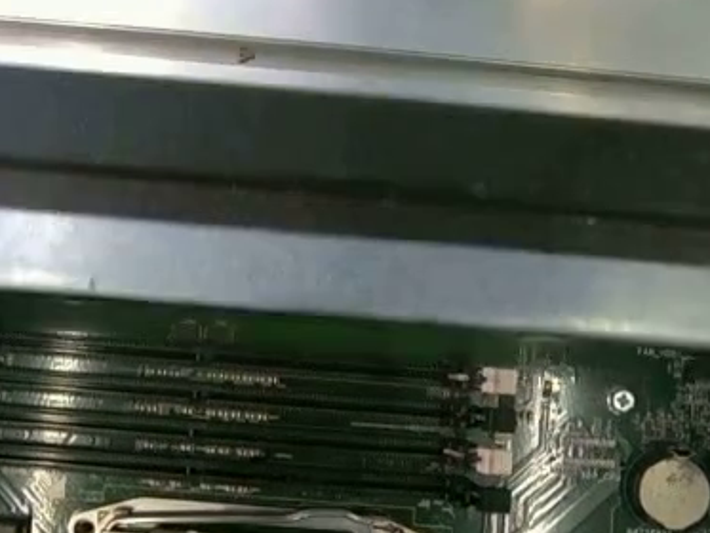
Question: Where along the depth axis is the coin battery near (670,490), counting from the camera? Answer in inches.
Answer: 8.3

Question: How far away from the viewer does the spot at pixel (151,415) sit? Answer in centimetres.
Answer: 20.1

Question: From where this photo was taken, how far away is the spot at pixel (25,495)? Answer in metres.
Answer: 0.195

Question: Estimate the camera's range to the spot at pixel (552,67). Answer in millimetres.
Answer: 253

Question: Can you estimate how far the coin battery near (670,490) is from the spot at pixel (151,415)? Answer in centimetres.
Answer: 14.3

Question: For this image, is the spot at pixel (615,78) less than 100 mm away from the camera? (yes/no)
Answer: No

